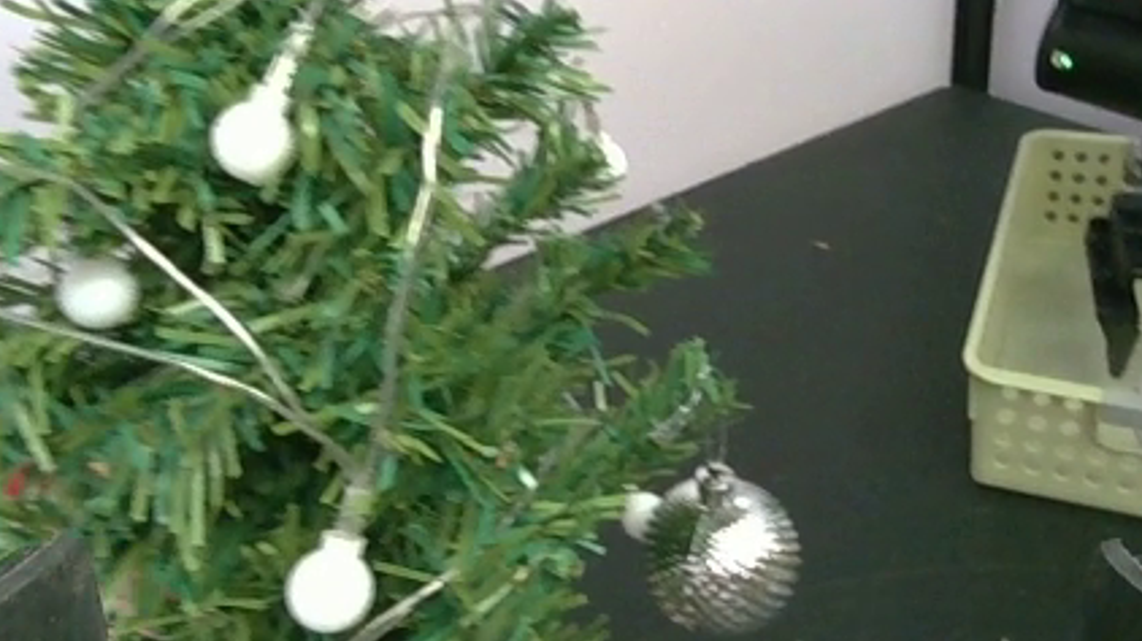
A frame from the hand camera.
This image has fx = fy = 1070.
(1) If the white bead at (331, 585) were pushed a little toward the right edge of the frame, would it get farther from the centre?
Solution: no
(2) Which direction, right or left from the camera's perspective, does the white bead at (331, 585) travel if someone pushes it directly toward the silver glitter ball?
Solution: right
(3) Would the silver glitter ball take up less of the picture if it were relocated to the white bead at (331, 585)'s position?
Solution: no
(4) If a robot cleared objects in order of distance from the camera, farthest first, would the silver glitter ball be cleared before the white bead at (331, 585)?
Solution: yes
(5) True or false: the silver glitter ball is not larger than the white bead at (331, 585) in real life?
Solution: false
